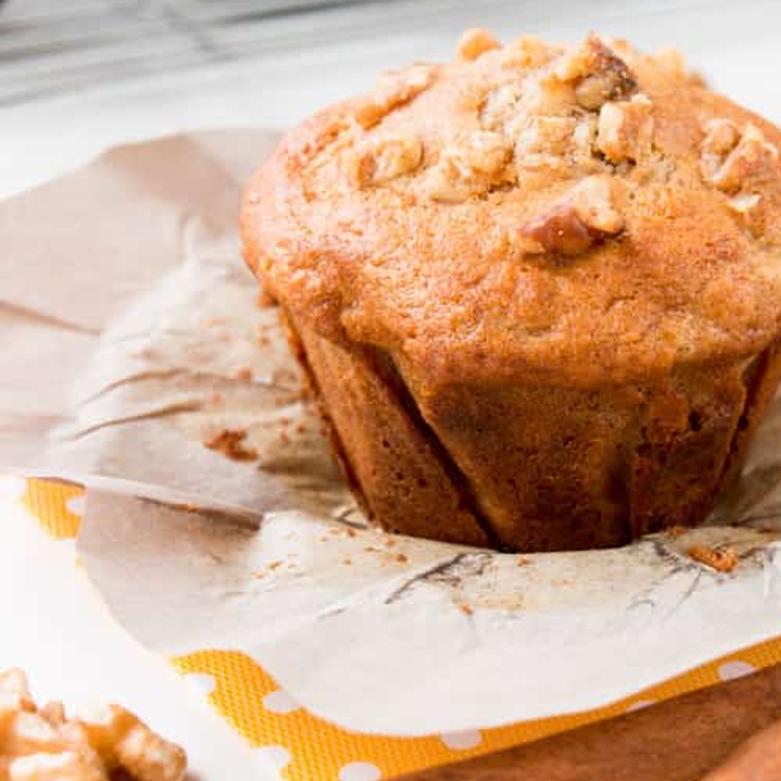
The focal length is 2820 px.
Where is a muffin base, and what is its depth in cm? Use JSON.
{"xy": [537, 449], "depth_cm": 37.7}
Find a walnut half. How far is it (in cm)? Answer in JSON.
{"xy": [575, 221], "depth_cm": 36.5}
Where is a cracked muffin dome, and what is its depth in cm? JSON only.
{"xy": [547, 285], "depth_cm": 36.6}
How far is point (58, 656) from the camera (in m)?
0.361
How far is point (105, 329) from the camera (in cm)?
41.3
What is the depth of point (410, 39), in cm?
60.6
